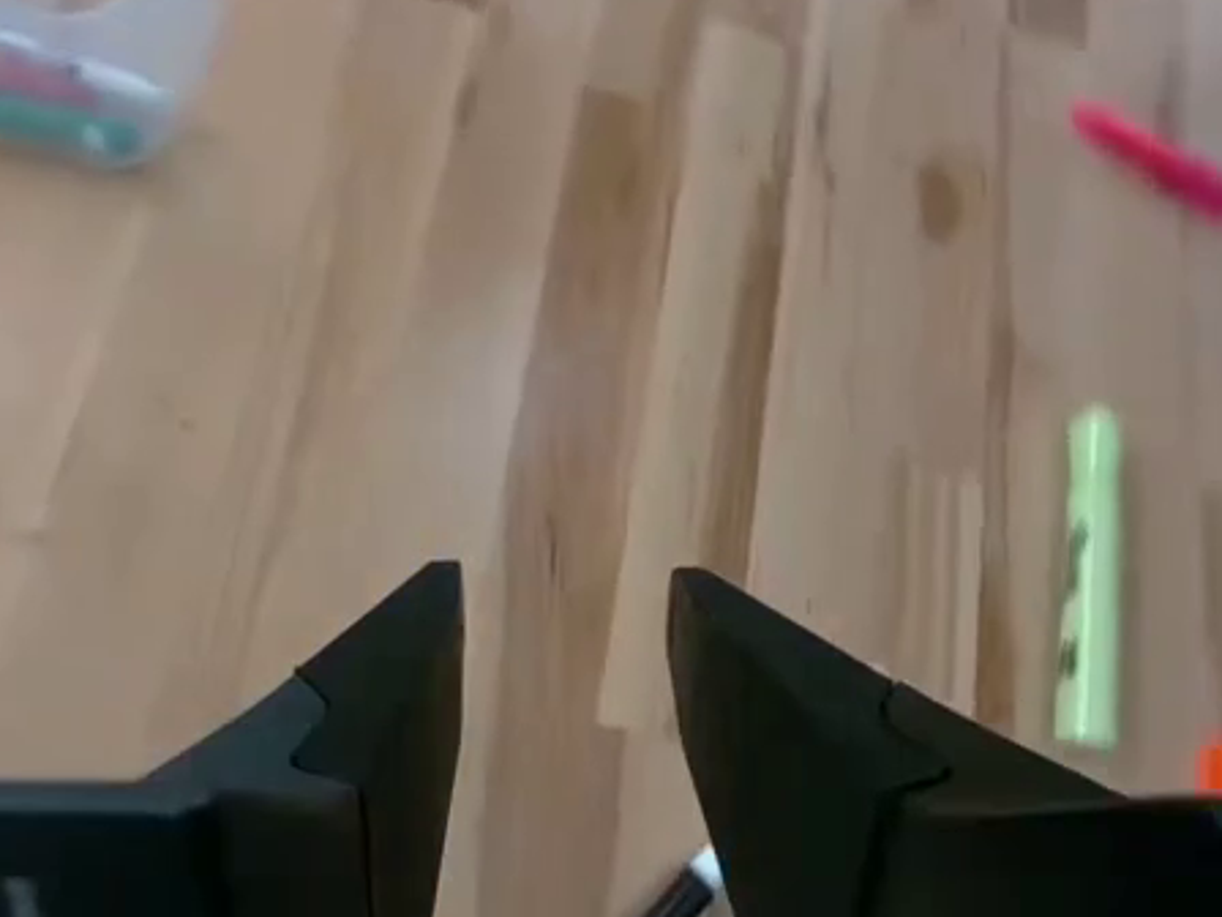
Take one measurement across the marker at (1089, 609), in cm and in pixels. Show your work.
Real span ≈ 12.2 cm
Edge pixels: (1085, 743), (1096, 407)
Span in the image = √((1096 - 1085)² + (743 - 407)²) = 336 px
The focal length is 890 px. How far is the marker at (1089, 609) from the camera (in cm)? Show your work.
Depth = focal length · real span / span in the image = 890 · 12.2 / 336 = 32.3 cm
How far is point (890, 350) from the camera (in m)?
0.335
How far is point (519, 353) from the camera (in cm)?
30.6
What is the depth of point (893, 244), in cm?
34.7
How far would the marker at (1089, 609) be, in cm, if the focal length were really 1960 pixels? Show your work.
Depth = focal length · real span / span in the image = 1960 · 12.2 / 336 = 71.2 cm
